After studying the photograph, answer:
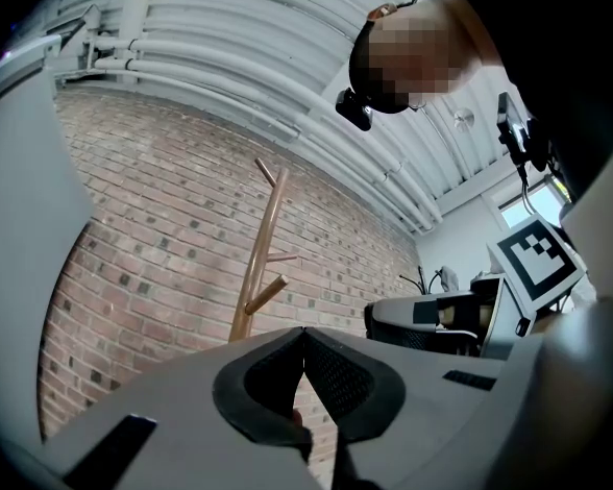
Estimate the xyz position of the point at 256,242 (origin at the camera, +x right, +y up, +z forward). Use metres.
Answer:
(-0.097, 0.006, 0.300)

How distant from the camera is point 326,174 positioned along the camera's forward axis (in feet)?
4.283

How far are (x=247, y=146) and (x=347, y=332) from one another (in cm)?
127.1

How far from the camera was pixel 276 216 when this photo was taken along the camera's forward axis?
0.357m

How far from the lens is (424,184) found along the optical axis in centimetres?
160.0

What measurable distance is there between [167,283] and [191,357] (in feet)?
1.798

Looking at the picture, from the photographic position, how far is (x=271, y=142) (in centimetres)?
108.8

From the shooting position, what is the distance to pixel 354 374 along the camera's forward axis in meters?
0.058

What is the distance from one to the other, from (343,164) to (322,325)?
1203mm

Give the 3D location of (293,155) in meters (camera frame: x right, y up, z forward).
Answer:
(-0.100, 0.708, 1.158)

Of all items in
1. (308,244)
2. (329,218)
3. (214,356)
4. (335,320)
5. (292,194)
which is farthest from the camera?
(329,218)

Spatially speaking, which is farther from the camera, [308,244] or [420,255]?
[420,255]

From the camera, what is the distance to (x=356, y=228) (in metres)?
1.169

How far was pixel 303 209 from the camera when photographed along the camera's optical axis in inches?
36.82

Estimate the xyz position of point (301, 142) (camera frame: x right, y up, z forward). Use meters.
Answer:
(-0.032, 0.780, 1.081)

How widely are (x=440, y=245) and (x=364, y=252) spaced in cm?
133.2

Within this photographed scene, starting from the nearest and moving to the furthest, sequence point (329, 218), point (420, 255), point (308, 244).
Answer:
point (308, 244) → point (329, 218) → point (420, 255)

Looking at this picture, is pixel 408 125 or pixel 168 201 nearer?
pixel 168 201

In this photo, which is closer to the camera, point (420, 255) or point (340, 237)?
point (340, 237)

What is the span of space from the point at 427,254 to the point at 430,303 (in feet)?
7.091

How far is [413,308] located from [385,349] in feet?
0.235

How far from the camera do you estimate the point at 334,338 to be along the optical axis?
0.087m

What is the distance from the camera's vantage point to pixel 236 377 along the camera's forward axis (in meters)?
0.047
